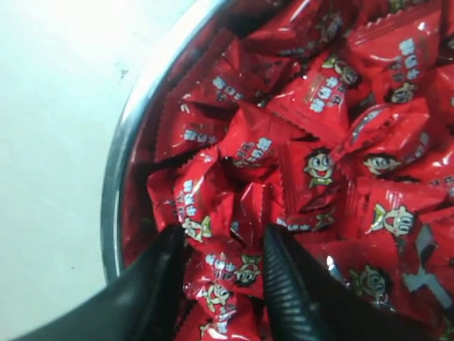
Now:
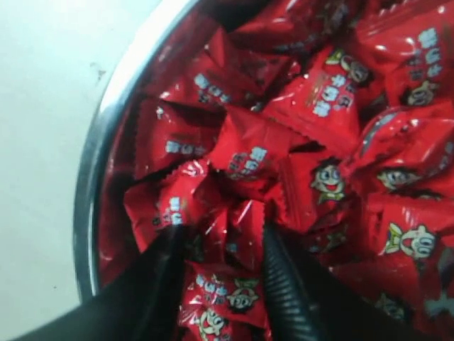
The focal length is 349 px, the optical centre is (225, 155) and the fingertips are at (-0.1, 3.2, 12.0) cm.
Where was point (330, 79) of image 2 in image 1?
[325, 80]
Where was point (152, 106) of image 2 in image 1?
[175, 101]
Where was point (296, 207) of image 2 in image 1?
[290, 190]
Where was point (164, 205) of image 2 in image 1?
[179, 188]
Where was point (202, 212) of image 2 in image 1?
[211, 193]
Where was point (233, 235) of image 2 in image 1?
[237, 215]
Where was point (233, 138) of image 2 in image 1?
[242, 129]
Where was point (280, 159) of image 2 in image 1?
[280, 147]
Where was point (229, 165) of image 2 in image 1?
[237, 153]
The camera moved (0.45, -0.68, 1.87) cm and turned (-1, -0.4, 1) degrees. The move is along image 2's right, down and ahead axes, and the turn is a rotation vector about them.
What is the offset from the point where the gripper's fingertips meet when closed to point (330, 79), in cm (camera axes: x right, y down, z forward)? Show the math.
Same point in image 1: (325, 80)
Lens distortion: small
Corrected for the turn = (325, 80) rotated by (1, 0.4, -1) degrees = (327, 72)
Disparity in y = 72 − 79 = -7 px, too small to triangulate
Estimated depth ≈ 10.9 cm
Right of the camera = (x − centre x) × depth / focal length = (330 − 225) × 10.9 / 349 = 3.3 cm
Down from the camera = (y − centre y) × depth / focal length = (79 − 155) × 10.9 / 349 = -2.4 cm
From the fingertips = (right, down, depth) − fingertips = (3.3, -2.4, 10.9) − (-0.1, 3.2, 12.0) = (3.4, -5.6, -1.1) cm
Between the fingers? no
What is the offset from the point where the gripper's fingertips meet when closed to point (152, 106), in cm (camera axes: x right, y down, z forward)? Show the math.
Same point in image 1: (175, 101)
Lens distortion: small
Corrected for the turn = (175, 101) rotated by (1, 0.4, -1) degrees = (176, 96)
Disparity in x = 176 − 152 = 24 px
Pixels from centre = 176 − 225 = -49 px
Depth = (focal length × move right − pixels from centre × move ahead) / disparity = (349 × 0.45 − (-49) × 1.87) / 24 = (157.05 − (-91.63)) / 24 = 248.68 / 24 = 10.4 cm
Right of the camera = (x − centre x) × depth / focal length = (152 − 225) × 10.4 / 349 = -2.2 cm
Down from the camera = (y − centre y) × depth / focal length = (106 − 155) × 10.4 / 349 = -1.5 cm
From the fingertips = (right, down, depth) − fingertips = (-2.2, -1.5, 10.4) − (-0.1, 3.2, 12.0) = (-2.1, -4.7, -1.6) cm
Between the fingers? no
